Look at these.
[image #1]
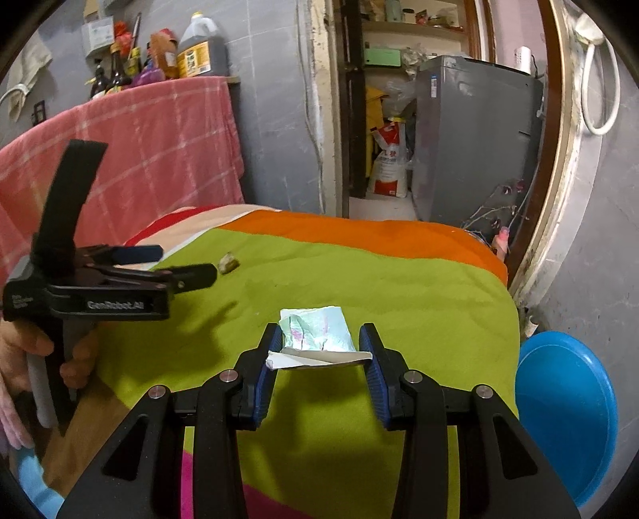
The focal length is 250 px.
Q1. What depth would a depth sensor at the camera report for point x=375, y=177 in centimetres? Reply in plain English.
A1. Roughly 147.9 centimetres.

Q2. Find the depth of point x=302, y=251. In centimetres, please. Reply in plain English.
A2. That's 24.2 centimetres.

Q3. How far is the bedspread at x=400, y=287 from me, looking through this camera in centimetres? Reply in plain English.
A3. That's 18.8 centimetres.

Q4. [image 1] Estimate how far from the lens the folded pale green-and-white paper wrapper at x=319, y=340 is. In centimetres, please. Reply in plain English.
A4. Roughly 11.7 centimetres from the viewpoint.

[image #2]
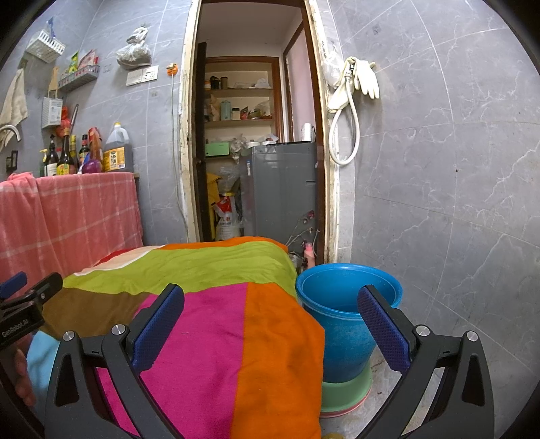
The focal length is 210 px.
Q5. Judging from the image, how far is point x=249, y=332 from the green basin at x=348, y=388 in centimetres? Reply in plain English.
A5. approx 43.8 centimetres

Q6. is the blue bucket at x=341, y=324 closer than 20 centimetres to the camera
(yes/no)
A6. no

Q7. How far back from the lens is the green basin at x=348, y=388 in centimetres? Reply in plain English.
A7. The camera is 40.5 centimetres from the green basin at x=348, y=388.

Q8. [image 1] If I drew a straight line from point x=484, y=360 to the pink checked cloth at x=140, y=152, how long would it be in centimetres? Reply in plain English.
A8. Just about 51.1 centimetres.

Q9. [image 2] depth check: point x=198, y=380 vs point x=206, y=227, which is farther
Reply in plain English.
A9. Point x=206, y=227 lies farther out.

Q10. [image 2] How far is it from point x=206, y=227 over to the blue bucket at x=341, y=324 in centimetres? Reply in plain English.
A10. About 157.6 centimetres, straight-line.

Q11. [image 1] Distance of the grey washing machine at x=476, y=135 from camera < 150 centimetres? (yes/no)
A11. yes

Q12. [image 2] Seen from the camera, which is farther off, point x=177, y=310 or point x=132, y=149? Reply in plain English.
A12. Point x=132, y=149 sits farther back.

